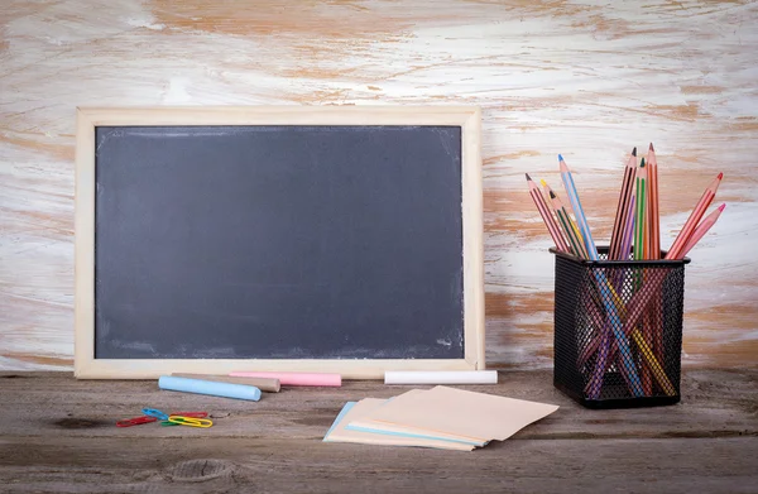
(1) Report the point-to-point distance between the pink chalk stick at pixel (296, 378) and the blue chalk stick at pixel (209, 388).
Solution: 6.4 centimeters
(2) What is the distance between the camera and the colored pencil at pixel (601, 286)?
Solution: 80.3 centimeters
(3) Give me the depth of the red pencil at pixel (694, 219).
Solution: 80.4 centimeters
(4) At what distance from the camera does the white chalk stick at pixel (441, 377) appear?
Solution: 85.3 centimeters
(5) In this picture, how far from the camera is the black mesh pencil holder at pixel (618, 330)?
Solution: 80.4 centimeters
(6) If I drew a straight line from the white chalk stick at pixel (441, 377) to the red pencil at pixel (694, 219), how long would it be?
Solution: 20.5 centimeters
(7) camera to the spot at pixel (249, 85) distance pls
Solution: 90.8 centimeters
